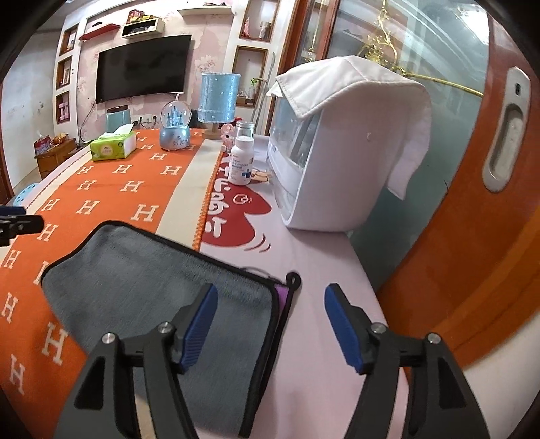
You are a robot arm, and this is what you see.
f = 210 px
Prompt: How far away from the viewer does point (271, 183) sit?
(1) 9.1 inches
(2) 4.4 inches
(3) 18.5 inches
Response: (3)

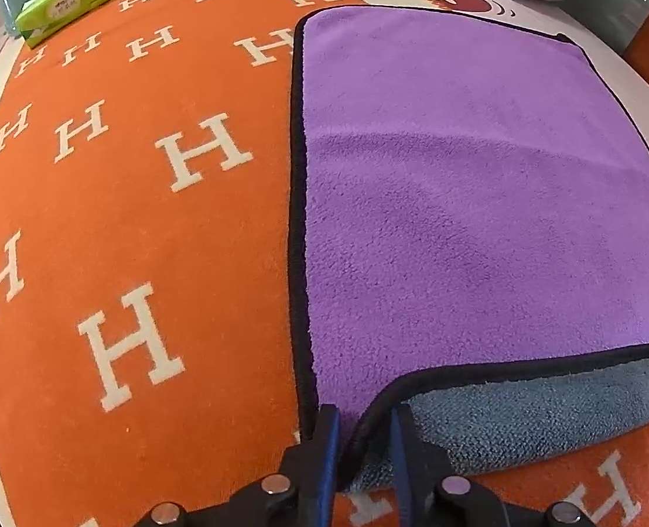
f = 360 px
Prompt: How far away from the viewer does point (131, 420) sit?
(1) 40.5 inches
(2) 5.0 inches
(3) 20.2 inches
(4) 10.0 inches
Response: (2)

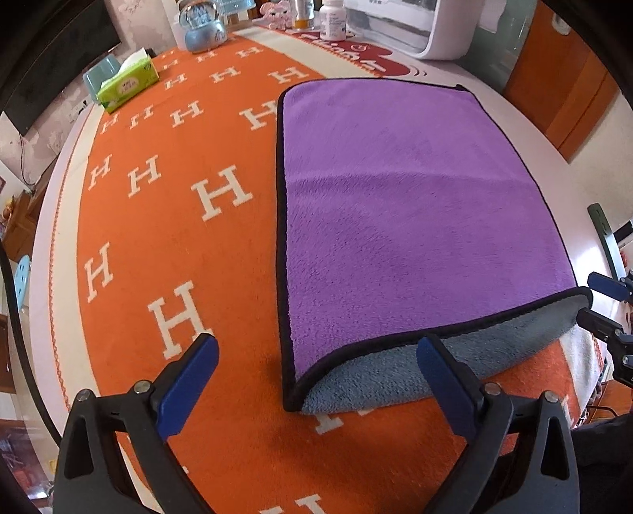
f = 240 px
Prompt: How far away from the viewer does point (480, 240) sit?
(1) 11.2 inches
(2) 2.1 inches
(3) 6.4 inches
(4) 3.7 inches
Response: (3)

